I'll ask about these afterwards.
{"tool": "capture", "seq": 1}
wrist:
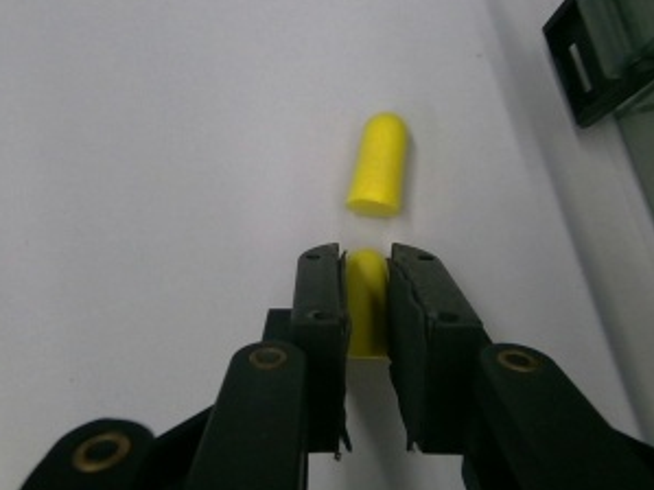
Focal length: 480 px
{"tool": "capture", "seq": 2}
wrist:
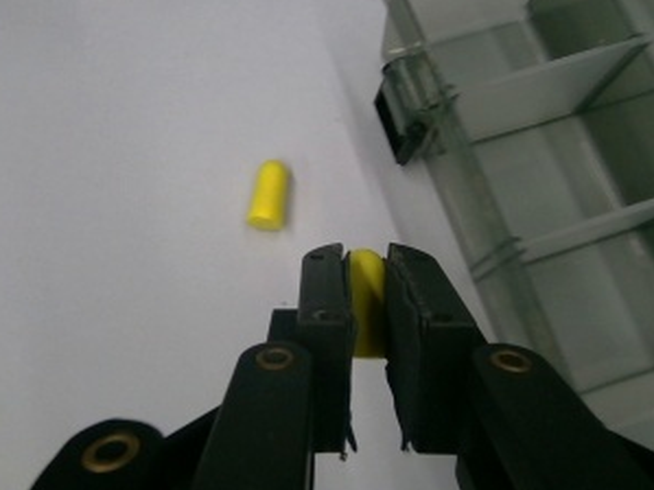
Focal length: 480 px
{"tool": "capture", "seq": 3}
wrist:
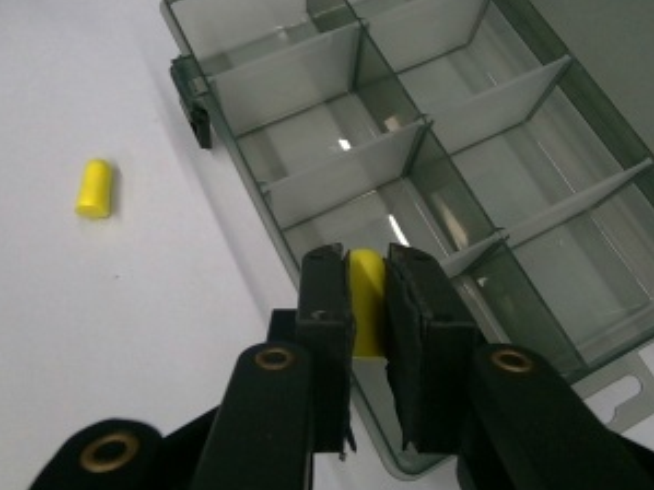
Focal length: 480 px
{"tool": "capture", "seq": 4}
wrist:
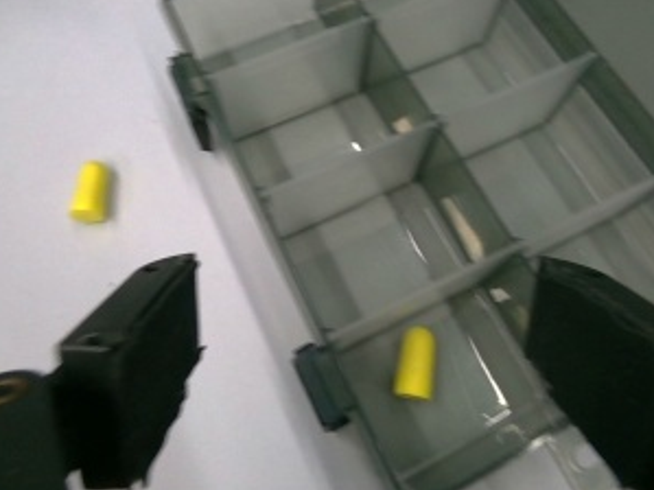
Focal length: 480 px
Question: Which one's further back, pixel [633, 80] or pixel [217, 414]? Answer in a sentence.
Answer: Of pixel [633, 80] and pixel [217, 414], the more distant from the viewpoint is pixel [633, 80].

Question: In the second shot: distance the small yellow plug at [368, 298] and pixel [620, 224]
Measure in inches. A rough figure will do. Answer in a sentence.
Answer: The distance of the small yellow plug at [368, 298] from pixel [620, 224] is about 4 inches.

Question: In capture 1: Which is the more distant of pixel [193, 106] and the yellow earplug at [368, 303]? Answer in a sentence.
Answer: Of pixel [193, 106] and the yellow earplug at [368, 303], the one sitting further away is pixel [193, 106].

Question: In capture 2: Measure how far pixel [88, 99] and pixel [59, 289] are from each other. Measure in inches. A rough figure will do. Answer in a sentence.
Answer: Measured point to point, pixel [88, 99] and pixel [59, 289] are 3 inches apart.

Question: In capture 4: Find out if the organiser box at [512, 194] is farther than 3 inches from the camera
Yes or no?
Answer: Yes.

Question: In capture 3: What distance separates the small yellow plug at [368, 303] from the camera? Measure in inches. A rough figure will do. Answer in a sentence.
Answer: Looking through the camera, the small yellow plug at [368, 303] is about 3 inches away.

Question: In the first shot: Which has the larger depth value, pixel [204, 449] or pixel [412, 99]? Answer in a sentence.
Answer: Of pixel [204, 449] and pixel [412, 99], the one sitting further away is pixel [412, 99].

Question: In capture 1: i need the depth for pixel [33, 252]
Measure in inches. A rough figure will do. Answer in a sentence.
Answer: The camera sees pixel [33, 252] at a depth of 5 inches.

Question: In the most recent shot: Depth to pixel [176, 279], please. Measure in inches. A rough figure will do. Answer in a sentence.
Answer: Pixel [176, 279] sits 3 inches from the camera.

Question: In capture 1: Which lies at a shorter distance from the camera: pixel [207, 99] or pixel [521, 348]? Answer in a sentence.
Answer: Of the two, pixel [207, 99] and pixel [521, 348], the one nearest the camera is pixel [521, 348].

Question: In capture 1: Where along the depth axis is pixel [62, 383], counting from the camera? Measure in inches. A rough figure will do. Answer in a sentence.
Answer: The camera sees pixel [62, 383] at a depth of 5 inches.

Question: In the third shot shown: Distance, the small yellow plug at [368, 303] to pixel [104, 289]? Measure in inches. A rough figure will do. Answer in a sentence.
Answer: In the real scene, the small yellow plug at [368, 303] and pixel [104, 289] are separated by 5 inches, point to point.

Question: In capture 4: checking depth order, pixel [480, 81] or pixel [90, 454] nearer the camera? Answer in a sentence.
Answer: Measured from the camera, the closer of pixel [480, 81] and pixel [90, 454] is pixel [90, 454].

